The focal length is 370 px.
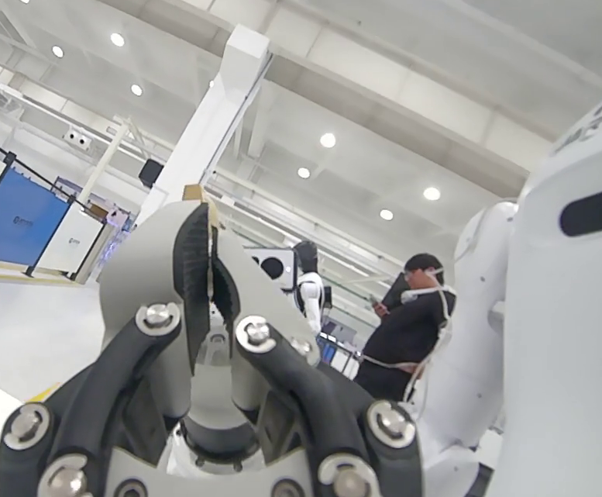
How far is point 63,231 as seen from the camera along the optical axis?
13.911ft

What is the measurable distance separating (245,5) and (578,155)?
735.3 centimetres

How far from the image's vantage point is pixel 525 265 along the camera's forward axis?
0.300 metres

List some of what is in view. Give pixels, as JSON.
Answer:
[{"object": "lock", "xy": [190, 188]}]

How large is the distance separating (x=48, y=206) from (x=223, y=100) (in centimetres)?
346.0

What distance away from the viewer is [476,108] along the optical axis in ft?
22.694

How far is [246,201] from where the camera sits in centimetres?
778.8

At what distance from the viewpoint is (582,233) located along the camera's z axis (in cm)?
26.3

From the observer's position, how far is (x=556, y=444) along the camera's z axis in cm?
22.9

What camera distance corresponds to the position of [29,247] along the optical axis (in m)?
3.711

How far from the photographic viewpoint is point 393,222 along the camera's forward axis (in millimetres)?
8793

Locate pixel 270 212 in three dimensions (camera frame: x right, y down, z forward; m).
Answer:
(-0.638, -0.769, 7.892)

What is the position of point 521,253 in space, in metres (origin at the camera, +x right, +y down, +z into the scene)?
(0.162, 0.004, 0.307)
